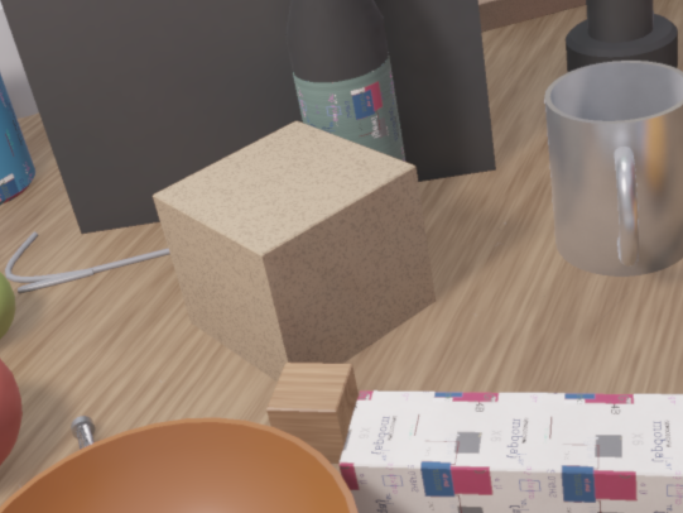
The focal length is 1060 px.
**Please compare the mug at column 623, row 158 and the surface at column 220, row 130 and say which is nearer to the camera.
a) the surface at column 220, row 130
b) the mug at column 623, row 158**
b

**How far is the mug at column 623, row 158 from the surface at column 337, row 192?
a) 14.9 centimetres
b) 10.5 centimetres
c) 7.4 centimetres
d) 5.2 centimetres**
a

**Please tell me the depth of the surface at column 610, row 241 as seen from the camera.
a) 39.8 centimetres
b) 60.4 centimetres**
b

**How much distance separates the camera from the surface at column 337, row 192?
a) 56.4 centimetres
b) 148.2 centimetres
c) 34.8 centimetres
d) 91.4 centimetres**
a

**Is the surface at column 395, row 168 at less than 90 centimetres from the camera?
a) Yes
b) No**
a

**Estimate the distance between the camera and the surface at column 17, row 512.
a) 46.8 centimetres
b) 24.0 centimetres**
a

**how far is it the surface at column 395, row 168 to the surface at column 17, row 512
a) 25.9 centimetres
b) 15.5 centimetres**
a

